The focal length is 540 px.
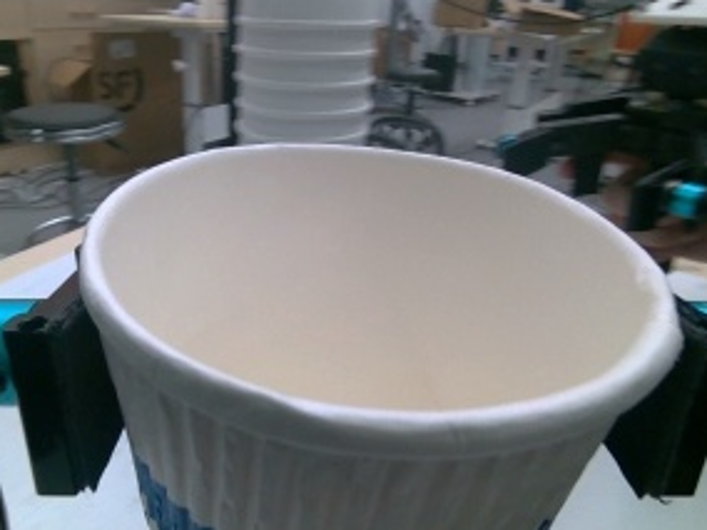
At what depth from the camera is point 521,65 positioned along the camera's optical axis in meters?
2.605

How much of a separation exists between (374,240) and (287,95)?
0.640 ft

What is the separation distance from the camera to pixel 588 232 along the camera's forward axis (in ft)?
0.292

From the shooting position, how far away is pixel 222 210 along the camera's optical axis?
100 millimetres

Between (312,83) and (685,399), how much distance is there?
0.802ft

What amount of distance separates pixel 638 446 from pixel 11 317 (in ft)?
0.301

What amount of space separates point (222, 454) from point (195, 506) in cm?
1.3

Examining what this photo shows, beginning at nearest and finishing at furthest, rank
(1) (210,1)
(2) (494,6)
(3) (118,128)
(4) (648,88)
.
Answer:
(4) (648,88)
(3) (118,128)
(1) (210,1)
(2) (494,6)

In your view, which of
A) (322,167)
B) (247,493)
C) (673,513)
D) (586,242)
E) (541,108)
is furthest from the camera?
(541,108)

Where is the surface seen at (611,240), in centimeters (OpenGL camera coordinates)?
(3.9, 0.4, -8.6)

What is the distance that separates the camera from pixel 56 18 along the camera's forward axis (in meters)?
2.448

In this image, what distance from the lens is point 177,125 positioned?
8.770 feet

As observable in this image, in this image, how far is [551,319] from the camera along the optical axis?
93 millimetres

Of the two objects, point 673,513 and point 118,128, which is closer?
point 673,513

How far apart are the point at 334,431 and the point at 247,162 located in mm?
68

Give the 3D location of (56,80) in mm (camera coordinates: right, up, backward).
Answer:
(-1371, 851, -2336)

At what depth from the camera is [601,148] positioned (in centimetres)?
33.9

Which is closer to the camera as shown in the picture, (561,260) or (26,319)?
(26,319)

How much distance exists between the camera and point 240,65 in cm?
29.5

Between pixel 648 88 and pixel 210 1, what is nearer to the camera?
pixel 648 88

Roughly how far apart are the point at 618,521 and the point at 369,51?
269mm

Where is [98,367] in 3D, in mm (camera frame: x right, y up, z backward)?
(-36, -15, -74)

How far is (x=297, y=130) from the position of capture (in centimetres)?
28.9
